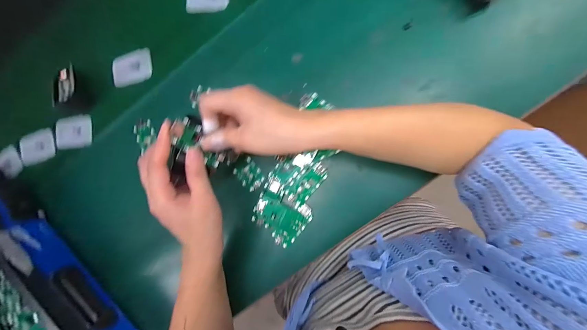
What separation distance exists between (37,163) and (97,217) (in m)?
0.14

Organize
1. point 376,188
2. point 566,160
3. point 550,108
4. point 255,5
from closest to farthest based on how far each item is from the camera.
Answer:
point 566,160 < point 376,188 < point 255,5 < point 550,108

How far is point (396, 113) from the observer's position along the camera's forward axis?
244 millimetres

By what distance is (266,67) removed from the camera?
366mm

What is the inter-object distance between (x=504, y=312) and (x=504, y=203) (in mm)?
79

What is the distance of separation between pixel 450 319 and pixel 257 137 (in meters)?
0.20

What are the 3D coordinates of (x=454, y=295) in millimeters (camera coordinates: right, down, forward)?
(118, 95, 186)

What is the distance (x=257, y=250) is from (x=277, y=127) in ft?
0.66

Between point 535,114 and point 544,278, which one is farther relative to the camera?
point 535,114

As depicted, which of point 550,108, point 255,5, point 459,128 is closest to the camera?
point 459,128

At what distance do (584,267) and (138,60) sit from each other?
54.2cm

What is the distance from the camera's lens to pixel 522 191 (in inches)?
7.43

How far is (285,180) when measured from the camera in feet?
1.15

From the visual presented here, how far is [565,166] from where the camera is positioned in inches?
7.27

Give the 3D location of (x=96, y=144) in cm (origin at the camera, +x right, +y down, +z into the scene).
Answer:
(-33.2, -3.5, 43.0)

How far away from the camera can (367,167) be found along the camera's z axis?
341mm

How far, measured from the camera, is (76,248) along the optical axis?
1.290ft

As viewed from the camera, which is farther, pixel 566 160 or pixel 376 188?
pixel 376 188

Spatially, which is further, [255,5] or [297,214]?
[255,5]

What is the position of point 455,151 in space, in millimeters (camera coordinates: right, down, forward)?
(156, -13, 245)

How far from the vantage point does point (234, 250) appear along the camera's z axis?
0.36m

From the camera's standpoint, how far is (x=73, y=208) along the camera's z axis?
417mm

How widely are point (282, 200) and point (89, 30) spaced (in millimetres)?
432
